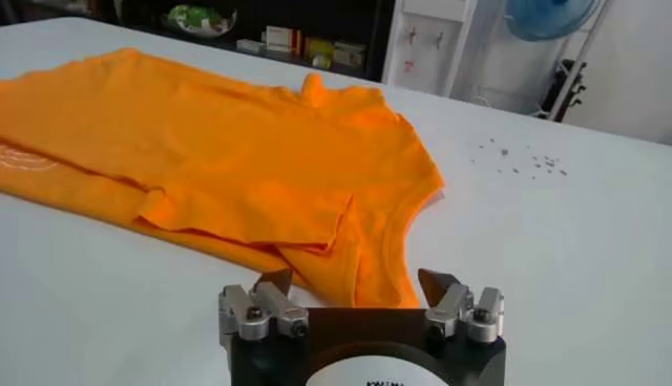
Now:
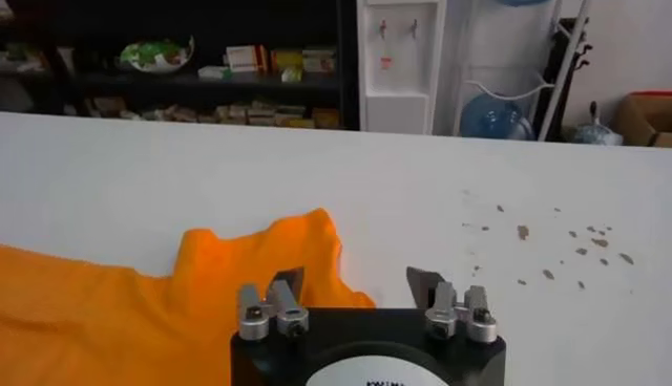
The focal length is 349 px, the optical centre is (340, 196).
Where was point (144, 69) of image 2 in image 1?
[187, 30]
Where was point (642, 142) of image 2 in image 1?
hidden
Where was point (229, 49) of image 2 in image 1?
[269, 28]
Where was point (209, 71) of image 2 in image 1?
[247, 44]
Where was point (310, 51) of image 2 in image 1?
[342, 44]
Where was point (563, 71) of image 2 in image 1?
[557, 103]
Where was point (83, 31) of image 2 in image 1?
out of view
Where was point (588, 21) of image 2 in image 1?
[584, 66]
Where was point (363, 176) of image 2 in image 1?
[401, 111]
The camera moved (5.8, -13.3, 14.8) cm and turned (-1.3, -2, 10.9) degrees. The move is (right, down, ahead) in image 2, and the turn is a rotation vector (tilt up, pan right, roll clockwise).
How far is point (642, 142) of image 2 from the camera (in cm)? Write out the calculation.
In image 1: hidden, so can't triangulate
Depth by eye: about 131.2 cm
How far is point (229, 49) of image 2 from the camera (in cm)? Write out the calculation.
In image 1: (269, 28)
Lens distortion: small
Without the rotation = (269, 28) rotated by (1.3, 2, -10.9) degrees = (250, 35)
Parallax in x = 250 - 229 = 21 px
Pixels from centre = 250 - 340 = -90 px
Depth = (focal length * move right - pixels from centre * move ahead) / parallax = (349 * 5.8 - (-90) * 14.8) / 21 = (2024.2 - (-1332)) / 21 = 3356.2 / 21 = 159.8 cm
